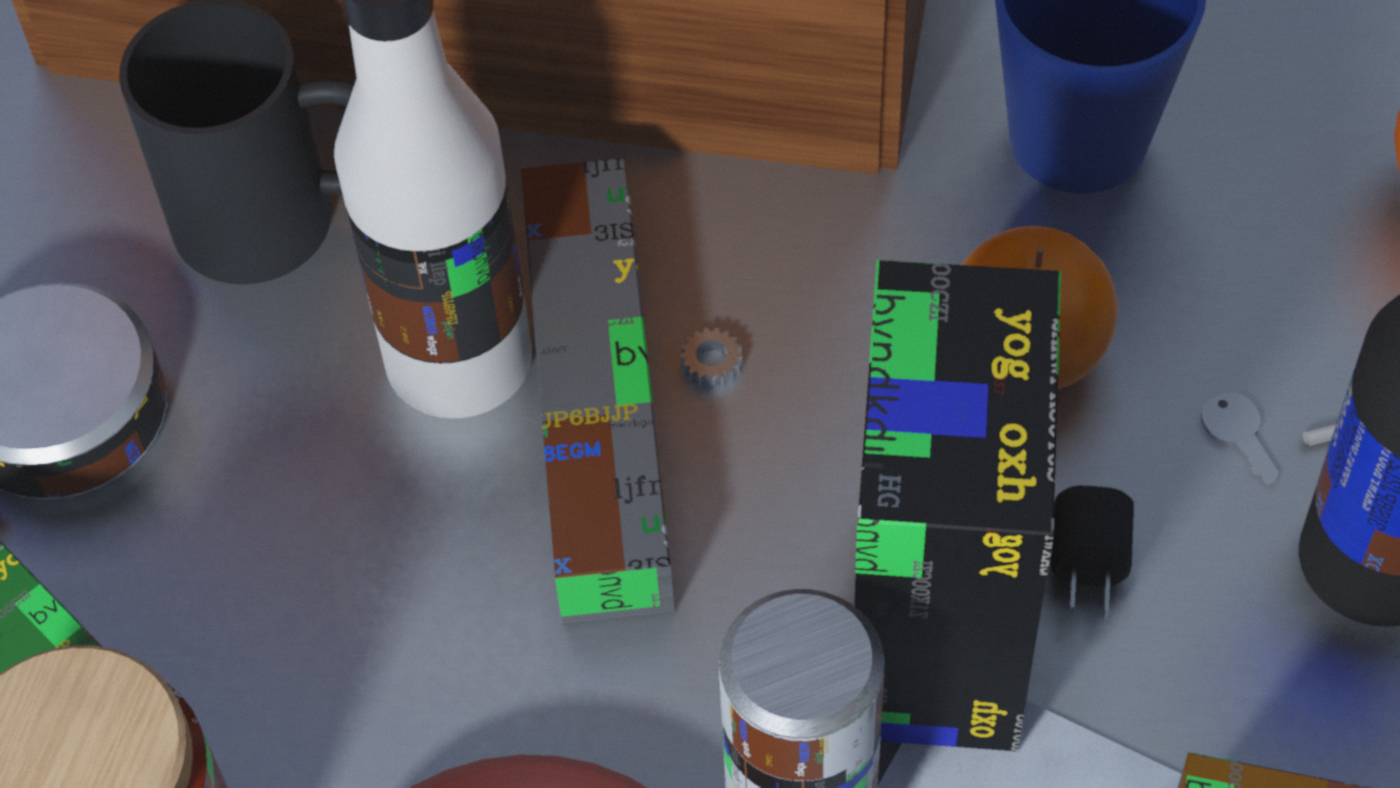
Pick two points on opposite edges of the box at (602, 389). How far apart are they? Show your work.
Real size ≈ 4.2 cm
Opposite edges: (540, 396), (650, 385)
Size in the image = √((650 - 540)² + (396 - 385)²) = 111 px
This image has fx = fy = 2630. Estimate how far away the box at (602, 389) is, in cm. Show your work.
Distance from the camera = focal length × real size / size in the image = 2630 × 4.2 / 111 = 99.5 cm
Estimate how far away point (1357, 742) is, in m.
0.96
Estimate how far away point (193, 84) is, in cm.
107.7
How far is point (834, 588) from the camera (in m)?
1.01
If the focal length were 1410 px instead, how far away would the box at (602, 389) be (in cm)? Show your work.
Distance from the camera = focal length × real size / size in the image = 1410 × 4.2 / 111 = 53.4 cm
